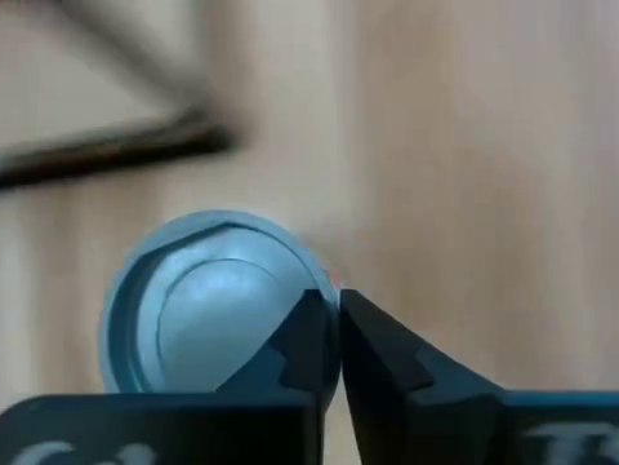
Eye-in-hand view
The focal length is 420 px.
* **distance to the spot at 78,187 minus distance to the small blue-topped can near 204,304:** 81 mm.
* **camera range to the spot at 424,110:** 172 mm.
* **depth reading for the spot at 217,340:** 112 mm.
* **camera-to-spot at 239,113 distance:** 184 mm.
* **camera depth of the spot at 427,266:** 170 mm.
* **deeper of the spot at 391,368 and the spot at 201,111:** The spot at 201,111.
* **point-to-point distance the spot at 201,111–the small blue-topped can near 204,304:** 106 mm.
